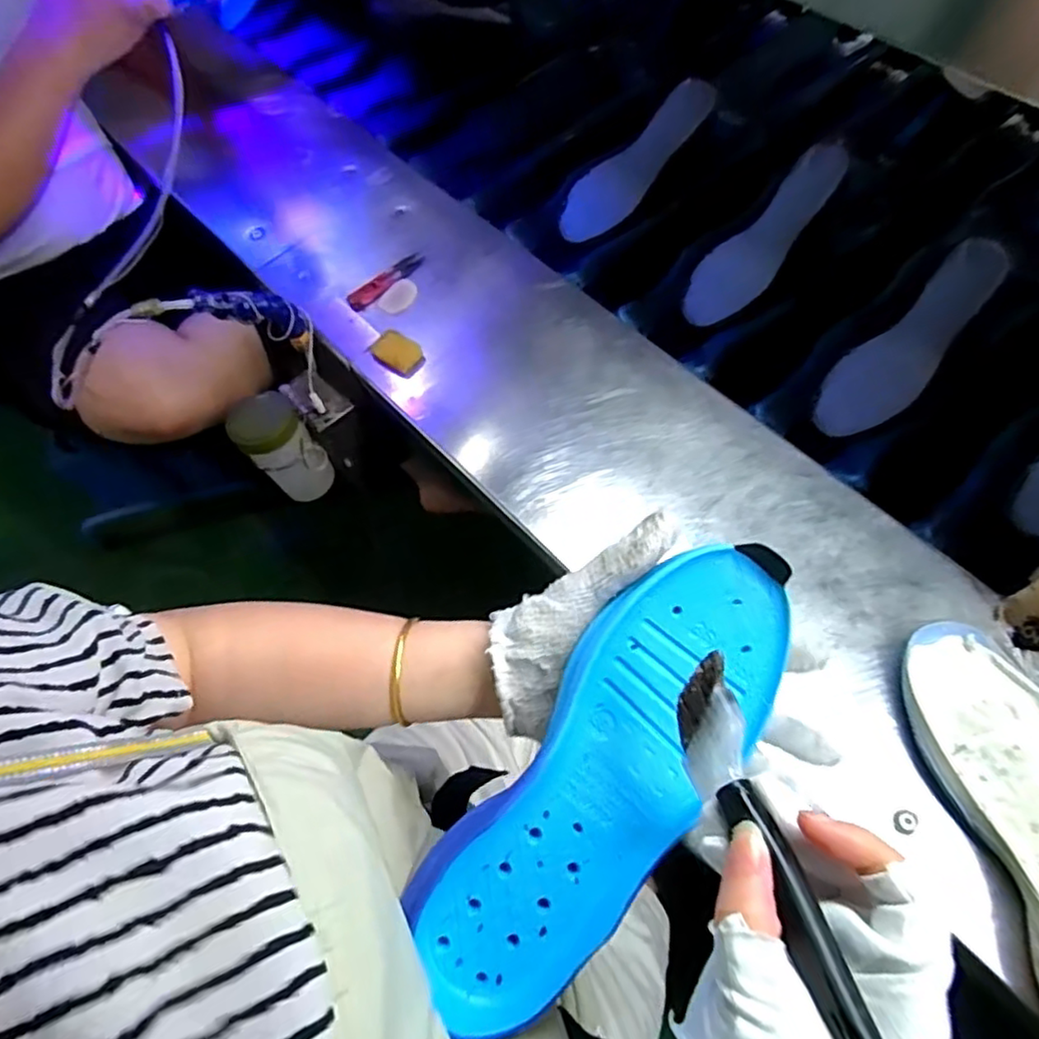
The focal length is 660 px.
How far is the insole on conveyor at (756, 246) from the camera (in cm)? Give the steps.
Endpoints: (848, 154), (686, 321)
Actual size ~ 25.7 cm
Size in the image = sqrt((848 - 686)**2 + (321 - 154)**2) = 233 px
Distance = focal length * actual size / size in the image = 660 * 25.7 / 233 = 72.8 cm
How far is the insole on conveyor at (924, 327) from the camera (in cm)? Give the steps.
Endpoints: (823, 433), (1008, 252)
Actual size ~ 25.3 cm
Size in the image = sqrt((1008 - 823)**2 + (433 - 252)**2) = 259 px
Distance = focal length * actual size / size in the image = 660 * 25.3 / 259 = 64.5 cm
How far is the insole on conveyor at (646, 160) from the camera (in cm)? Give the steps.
Endpoints: (563, 236), (716, 90)
Actual size ~ 25.7 cm
Size in the image = sqrt((716 - 563)**2 + (236 - 90)**2) = 211 px
Distance = focal length * actual size / size in the image = 660 * 25.7 / 211 = 80.4 cm
